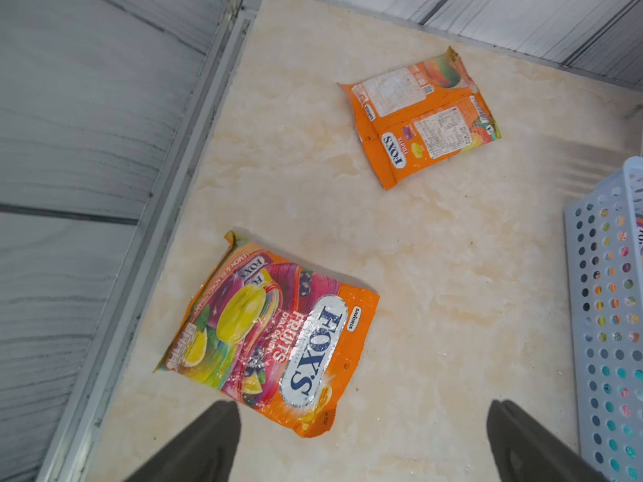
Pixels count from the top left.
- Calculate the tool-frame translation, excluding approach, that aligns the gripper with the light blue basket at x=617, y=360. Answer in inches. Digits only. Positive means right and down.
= 9.2, 3.9
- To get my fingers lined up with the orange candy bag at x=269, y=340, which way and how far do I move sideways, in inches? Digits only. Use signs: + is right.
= -3.0
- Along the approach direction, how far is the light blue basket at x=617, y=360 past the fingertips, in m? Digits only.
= 0.111
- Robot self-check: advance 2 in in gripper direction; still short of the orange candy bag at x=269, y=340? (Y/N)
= Y.
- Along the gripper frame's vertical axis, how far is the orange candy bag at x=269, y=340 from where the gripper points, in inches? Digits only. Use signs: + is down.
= 3.3
